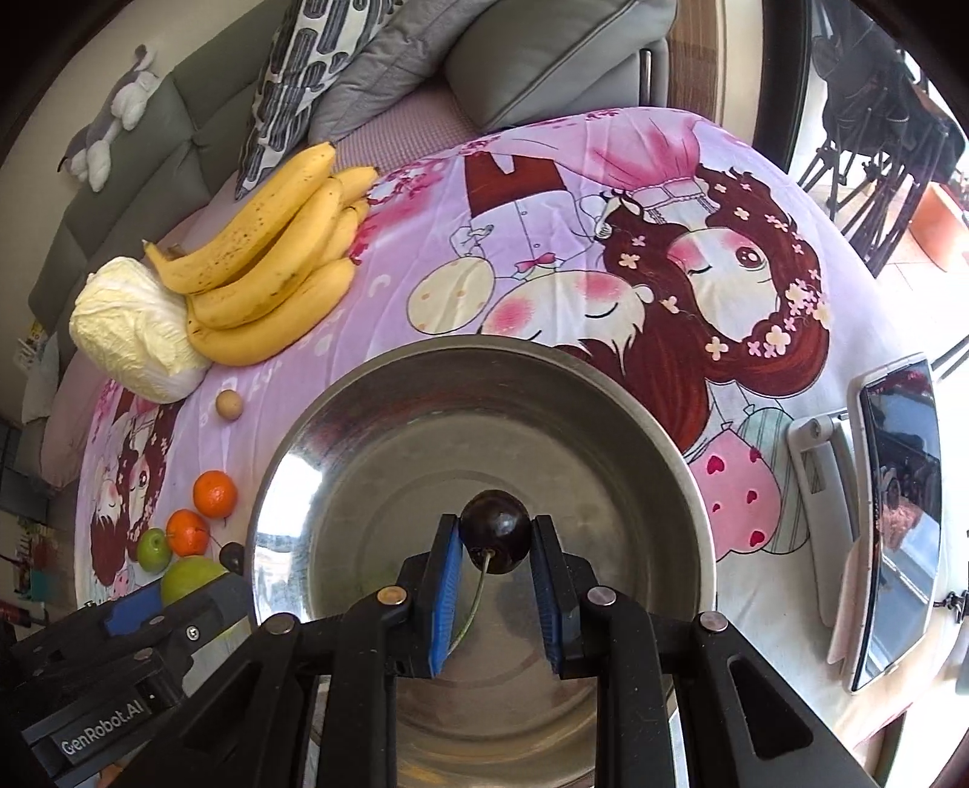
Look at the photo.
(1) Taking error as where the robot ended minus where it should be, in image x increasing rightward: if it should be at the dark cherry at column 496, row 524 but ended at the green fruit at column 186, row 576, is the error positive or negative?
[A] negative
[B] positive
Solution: A
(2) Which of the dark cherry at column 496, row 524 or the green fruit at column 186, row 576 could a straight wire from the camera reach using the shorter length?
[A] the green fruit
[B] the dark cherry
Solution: B
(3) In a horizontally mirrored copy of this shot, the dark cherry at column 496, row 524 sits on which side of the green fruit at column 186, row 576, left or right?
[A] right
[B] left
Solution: B
